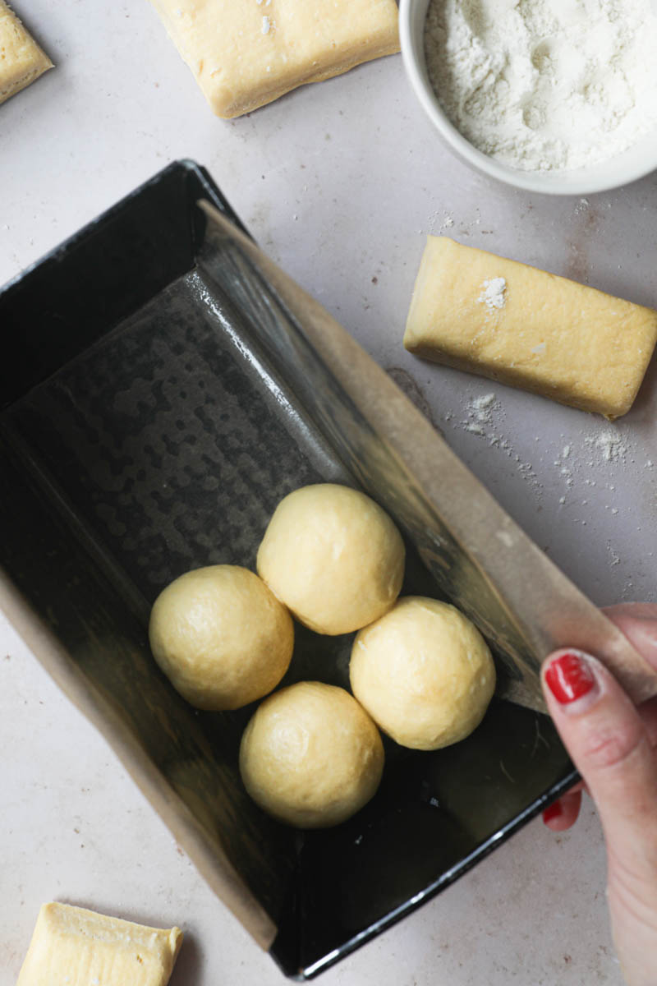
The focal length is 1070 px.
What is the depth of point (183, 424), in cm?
40.8
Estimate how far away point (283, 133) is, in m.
0.43
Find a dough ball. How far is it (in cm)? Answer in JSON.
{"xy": [424, 672], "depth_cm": 36.0}
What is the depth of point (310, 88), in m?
0.43
